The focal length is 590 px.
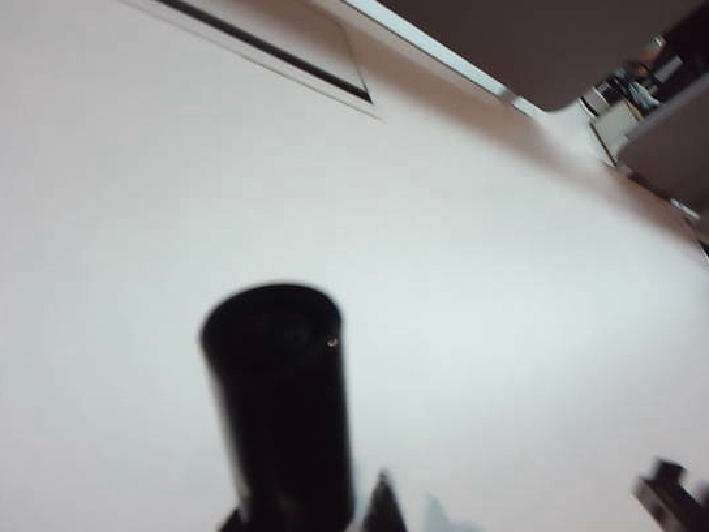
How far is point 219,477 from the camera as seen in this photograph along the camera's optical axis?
0.735 ft

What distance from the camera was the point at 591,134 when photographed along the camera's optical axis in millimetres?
1063

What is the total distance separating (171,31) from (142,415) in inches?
9.31

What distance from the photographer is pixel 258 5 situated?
445 millimetres

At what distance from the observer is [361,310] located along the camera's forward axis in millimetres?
335

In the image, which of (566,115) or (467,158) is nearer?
(467,158)

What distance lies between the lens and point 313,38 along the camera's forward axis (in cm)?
48.0

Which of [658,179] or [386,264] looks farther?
[658,179]

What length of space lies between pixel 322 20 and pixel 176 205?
0.980 ft

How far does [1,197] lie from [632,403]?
1.674ft

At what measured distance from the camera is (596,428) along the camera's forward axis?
45.4 cm

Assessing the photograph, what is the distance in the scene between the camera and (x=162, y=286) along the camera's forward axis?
0.25m

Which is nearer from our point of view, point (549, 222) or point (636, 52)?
point (549, 222)

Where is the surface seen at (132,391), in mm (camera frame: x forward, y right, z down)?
(219, -80, 46)

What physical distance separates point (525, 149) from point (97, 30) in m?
0.54

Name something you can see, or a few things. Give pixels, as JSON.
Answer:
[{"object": "black marker", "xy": [283, 430]}]

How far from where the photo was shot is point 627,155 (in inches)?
39.95

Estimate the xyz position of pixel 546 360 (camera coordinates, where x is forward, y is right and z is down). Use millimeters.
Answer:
(458, 150, 74)
